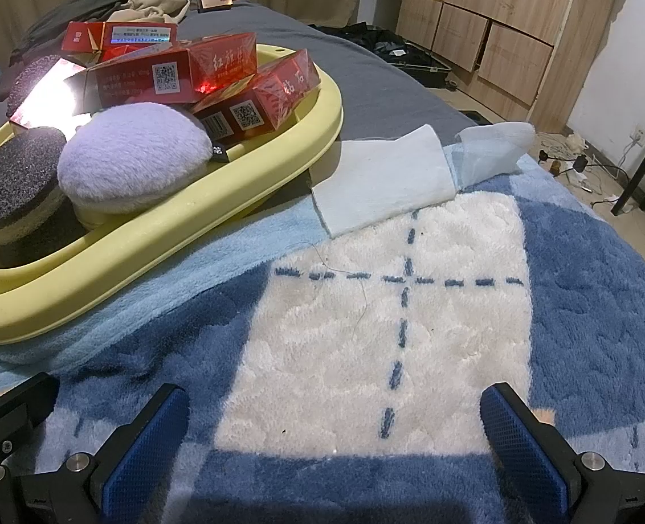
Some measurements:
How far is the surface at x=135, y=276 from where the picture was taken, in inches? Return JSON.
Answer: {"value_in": 4.3}
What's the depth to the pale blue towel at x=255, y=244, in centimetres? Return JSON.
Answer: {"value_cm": 13.8}
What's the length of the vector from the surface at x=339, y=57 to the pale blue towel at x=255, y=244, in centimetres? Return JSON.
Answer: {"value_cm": 28.2}
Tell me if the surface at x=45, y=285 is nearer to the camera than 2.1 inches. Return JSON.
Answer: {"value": false}
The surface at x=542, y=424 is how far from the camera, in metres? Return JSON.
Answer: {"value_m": 0.074}
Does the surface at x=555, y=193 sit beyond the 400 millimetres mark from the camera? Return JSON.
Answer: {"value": false}
